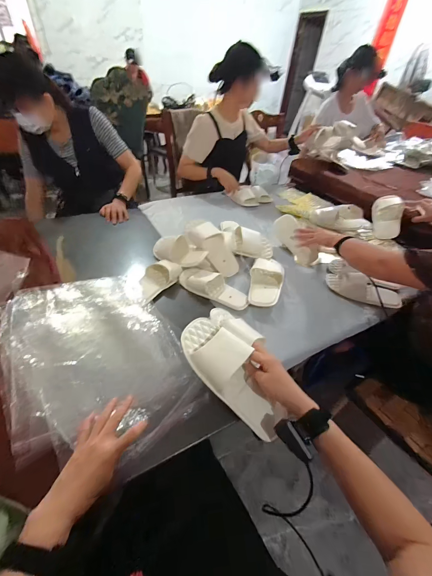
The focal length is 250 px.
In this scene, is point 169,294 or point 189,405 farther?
point 169,294

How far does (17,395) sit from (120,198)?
829 millimetres

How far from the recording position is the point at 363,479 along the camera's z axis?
38.1 centimetres

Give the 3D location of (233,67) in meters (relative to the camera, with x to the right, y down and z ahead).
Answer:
(0.073, -0.908, 1.037)

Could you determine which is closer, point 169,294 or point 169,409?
point 169,409

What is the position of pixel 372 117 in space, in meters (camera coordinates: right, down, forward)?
(0.961, -1.046, 1.541)

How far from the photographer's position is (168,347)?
23.68 inches

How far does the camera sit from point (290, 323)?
2.308ft

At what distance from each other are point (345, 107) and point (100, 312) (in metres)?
1.87

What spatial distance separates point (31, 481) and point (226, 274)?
2.107 feet

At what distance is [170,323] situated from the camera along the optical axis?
641 millimetres

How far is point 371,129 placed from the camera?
5.157 ft

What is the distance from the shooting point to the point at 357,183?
1.19m

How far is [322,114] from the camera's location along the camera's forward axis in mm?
1613

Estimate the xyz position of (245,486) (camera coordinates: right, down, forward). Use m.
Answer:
(0.107, 0.727, 0.920)

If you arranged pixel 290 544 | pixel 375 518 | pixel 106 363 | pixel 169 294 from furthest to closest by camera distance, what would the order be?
1. pixel 290 544
2. pixel 169 294
3. pixel 106 363
4. pixel 375 518

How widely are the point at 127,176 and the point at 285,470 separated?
1348 millimetres

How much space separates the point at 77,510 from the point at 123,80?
7.539 feet

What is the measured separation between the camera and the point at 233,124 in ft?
3.87

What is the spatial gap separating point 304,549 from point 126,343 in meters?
0.91

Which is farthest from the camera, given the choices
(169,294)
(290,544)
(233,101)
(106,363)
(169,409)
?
(233,101)

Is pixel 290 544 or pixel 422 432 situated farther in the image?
pixel 290 544

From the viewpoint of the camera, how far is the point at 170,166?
5.178 feet
